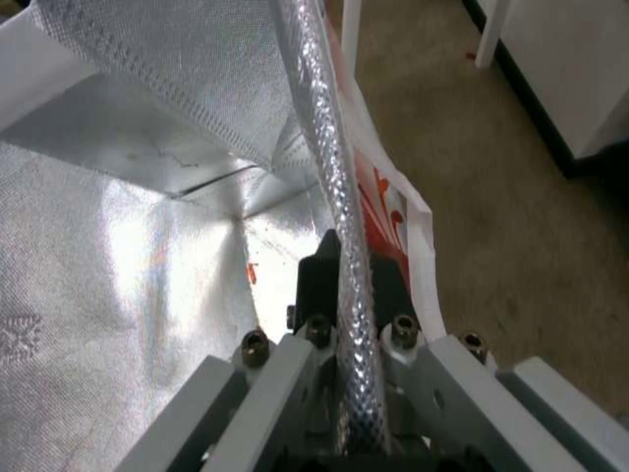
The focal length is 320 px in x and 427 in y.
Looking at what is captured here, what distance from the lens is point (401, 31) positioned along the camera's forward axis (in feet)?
4.131

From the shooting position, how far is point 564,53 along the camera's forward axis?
2.907 ft

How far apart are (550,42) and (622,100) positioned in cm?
24.9

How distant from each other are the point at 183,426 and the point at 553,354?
0.918 m

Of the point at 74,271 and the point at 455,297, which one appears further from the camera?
the point at 455,297

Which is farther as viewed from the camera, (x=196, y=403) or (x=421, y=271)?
(x=421, y=271)

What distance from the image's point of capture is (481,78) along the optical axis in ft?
3.692

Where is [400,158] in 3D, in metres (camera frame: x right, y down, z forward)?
(0.275, -0.189, 1.009)

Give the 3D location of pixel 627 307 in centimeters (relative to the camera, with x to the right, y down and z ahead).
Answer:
(77.8, 12.8, 78.0)

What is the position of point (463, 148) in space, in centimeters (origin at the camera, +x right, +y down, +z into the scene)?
(47.8, -21.5, 100.9)

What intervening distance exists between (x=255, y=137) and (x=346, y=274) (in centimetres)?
12.5

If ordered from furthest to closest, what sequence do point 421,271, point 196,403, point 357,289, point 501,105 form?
point 501,105, point 421,271, point 357,289, point 196,403

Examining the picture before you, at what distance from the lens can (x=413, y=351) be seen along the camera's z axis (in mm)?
94

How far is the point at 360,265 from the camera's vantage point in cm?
9.5

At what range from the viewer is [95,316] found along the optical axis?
0.721 feet

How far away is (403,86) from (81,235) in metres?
1.118

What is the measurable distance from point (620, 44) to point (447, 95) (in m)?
0.445

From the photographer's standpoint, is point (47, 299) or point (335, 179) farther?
point (47, 299)

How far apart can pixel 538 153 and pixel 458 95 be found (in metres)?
0.291

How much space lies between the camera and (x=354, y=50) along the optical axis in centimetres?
102.1

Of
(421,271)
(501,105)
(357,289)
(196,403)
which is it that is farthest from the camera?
(501,105)

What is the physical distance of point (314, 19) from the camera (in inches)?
4.09

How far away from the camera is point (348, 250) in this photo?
96mm
